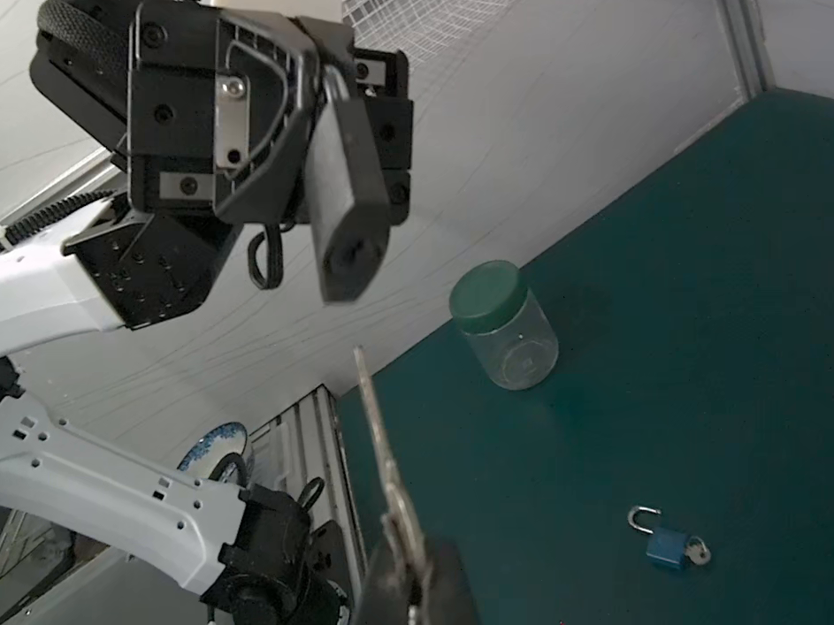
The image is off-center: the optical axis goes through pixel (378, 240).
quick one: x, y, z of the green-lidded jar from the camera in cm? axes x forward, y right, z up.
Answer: (58.4, 7.6, -6.9)
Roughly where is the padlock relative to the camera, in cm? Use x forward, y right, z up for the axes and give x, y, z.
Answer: (43.6, 18.5, -21.6)
